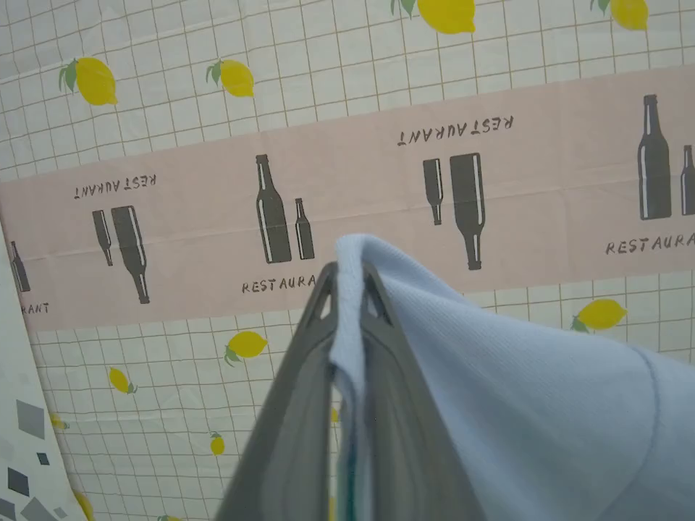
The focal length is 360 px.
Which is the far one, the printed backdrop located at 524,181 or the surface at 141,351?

surface at 141,351

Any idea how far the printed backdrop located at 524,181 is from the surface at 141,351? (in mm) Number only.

738

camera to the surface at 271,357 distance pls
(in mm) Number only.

636

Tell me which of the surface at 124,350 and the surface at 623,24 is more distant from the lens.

surface at 124,350

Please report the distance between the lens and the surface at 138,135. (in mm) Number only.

578

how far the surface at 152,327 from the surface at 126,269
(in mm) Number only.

118

